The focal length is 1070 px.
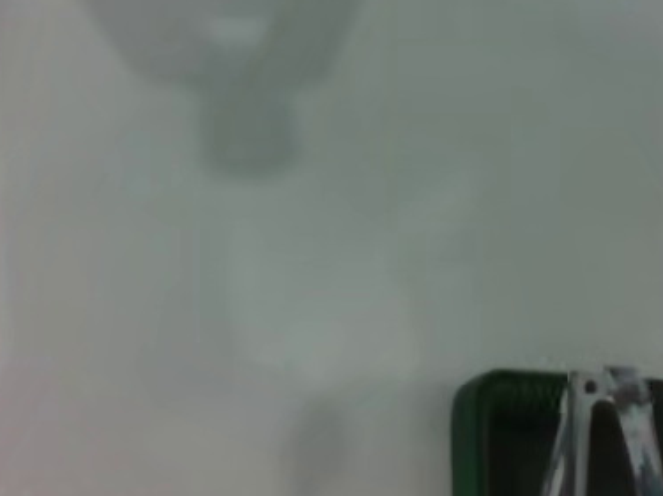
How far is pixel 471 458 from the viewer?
265 mm

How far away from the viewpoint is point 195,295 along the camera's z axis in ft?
0.885

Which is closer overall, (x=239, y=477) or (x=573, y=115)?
(x=239, y=477)

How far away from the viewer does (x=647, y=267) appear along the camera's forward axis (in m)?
0.312

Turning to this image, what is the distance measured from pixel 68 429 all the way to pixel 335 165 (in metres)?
0.097

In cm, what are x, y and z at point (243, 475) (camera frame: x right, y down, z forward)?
(-2.1, 5.4, 26.0)

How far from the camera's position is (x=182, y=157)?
0.281 meters

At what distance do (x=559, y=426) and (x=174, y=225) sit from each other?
109 millimetres

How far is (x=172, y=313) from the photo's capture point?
10.50 inches

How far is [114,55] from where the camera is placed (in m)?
0.286

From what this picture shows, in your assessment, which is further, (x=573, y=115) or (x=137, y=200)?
(x=573, y=115)

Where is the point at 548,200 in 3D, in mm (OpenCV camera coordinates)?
(64, -14, 309)

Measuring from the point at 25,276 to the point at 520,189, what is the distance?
13.7 cm

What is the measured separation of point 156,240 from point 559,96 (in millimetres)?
132

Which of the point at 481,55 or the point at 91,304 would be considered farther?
the point at 481,55

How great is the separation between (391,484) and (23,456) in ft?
0.285

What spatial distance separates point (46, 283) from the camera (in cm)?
26.1

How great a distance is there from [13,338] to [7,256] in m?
0.020

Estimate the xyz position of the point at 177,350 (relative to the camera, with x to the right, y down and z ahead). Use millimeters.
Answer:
(-37, 25, 264)

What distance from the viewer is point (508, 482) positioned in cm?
26.4

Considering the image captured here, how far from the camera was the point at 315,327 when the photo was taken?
0.276 metres
